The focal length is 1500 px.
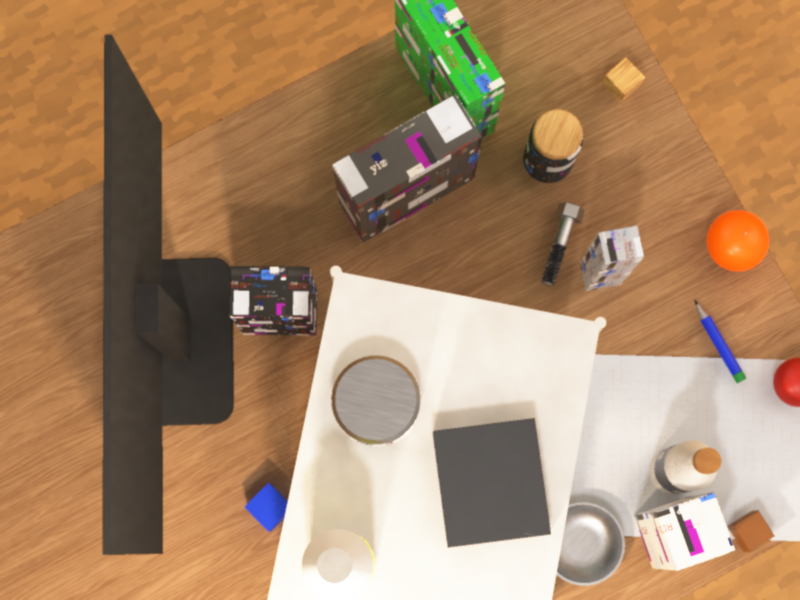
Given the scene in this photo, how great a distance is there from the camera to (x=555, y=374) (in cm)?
145.8

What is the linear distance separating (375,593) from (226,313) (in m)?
0.637

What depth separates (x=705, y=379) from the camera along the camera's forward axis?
6.430 ft

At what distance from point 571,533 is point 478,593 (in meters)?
0.520

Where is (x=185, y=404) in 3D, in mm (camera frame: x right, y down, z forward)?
(-279, 136, 1948)

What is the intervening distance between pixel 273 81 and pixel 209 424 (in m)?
1.131

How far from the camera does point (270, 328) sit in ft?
6.282

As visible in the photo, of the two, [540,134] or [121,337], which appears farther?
[540,134]

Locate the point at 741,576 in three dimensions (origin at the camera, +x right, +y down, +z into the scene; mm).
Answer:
(629, 509, 2762)

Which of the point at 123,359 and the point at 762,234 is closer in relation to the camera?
the point at 123,359

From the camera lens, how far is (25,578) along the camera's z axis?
1922 mm

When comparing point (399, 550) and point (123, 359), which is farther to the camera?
point (123, 359)

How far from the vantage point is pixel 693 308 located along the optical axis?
1.978 metres

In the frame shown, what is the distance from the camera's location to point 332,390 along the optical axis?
1.425 meters

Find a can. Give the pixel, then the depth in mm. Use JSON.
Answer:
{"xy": [376, 400], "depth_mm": 1419}

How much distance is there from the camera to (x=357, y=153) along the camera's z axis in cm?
179.8

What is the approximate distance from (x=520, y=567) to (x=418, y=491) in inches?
4.75

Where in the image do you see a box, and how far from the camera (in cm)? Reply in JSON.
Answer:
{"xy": [408, 168], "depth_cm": 179.5}

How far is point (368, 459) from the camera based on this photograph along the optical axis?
1.445m
